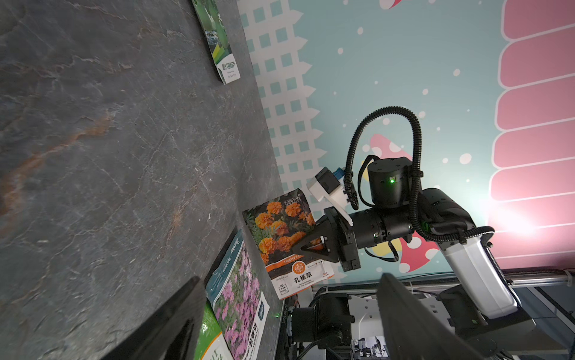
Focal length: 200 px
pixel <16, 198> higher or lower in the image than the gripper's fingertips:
higher
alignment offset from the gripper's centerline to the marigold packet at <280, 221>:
1.6 cm left, 13.5 cm down
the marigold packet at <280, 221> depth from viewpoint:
34.5 cm
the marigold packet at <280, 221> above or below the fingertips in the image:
above
